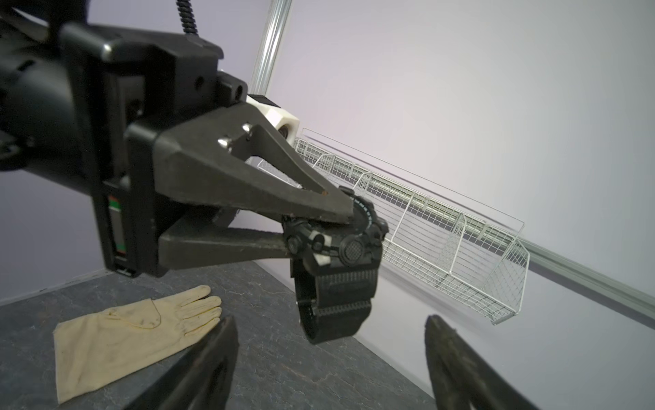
[request] What's the straight-line gap from fingertip to the chunky black watch @ 337,252? Tell me briefly.
[reply] The gap between the jaw tips and the chunky black watch @ 337,252 is about 3.0 centimeters.
